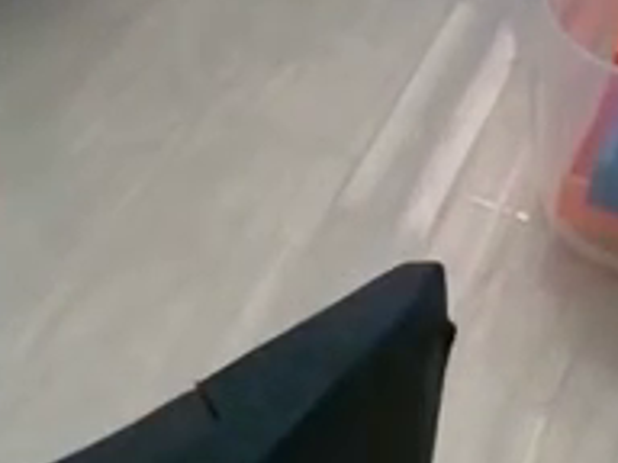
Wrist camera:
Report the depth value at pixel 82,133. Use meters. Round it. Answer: 0.31 m.
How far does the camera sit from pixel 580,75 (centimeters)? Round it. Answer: 21 cm.
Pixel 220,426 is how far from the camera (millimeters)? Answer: 76 mm.
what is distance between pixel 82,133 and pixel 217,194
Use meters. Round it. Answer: 0.04 m.
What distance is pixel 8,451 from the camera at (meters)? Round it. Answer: 0.26 m.
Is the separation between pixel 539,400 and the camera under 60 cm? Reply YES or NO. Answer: YES.
